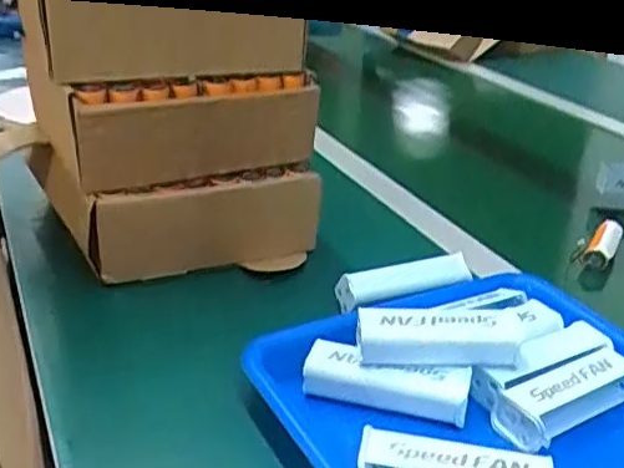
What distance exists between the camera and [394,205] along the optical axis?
65.2 centimetres

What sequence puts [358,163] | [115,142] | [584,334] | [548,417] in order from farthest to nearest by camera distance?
[358,163], [115,142], [584,334], [548,417]

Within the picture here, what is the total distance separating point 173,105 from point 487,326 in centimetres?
26.9

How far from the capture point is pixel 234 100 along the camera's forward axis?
1.711 ft

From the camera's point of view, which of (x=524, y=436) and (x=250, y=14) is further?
(x=250, y=14)

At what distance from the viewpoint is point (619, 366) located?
17.70 inches

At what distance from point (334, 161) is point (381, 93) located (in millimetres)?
1161

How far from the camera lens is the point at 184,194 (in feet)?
1.766

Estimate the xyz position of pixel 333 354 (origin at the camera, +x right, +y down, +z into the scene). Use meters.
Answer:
(0.013, 0.075, 0.445)

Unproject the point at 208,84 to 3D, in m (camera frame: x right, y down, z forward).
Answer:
(-0.075, -0.110, 0.530)

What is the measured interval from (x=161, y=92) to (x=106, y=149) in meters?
0.064

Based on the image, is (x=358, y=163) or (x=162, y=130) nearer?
(x=162, y=130)

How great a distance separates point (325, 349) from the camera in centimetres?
44.6

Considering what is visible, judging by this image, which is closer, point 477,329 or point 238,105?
point 477,329

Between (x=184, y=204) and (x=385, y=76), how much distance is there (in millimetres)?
1078

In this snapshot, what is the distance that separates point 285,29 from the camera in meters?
0.679

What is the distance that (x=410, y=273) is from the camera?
53.2 centimetres

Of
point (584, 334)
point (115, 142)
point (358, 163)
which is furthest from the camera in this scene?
point (358, 163)

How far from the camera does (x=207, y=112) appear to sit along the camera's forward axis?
513 mm

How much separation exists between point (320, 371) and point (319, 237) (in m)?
0.194

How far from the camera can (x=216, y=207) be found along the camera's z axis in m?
0.569

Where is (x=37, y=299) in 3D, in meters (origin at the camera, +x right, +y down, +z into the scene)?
(-0.212, 0.051, 0.568)

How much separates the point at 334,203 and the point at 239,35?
0.515ft
